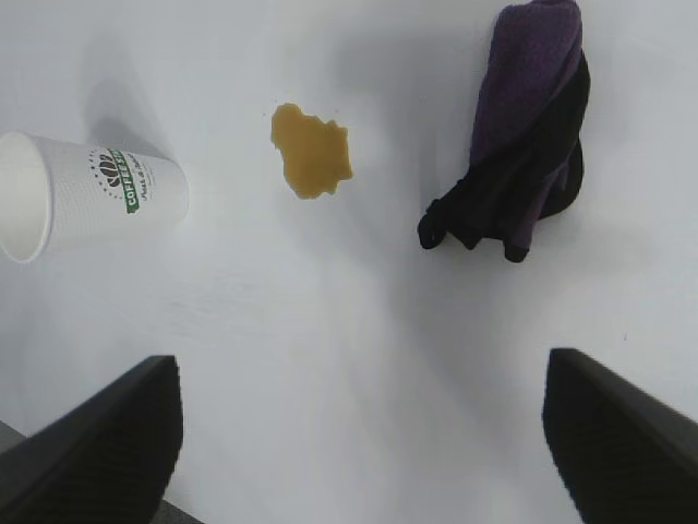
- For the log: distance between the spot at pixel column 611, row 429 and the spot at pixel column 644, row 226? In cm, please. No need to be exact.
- 19 centimetres
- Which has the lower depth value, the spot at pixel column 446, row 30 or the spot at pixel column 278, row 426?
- the spot at pixel column 446, row 30
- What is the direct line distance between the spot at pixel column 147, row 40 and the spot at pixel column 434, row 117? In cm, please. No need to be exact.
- 26 centimetres
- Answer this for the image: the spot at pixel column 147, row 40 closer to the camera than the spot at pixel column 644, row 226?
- no
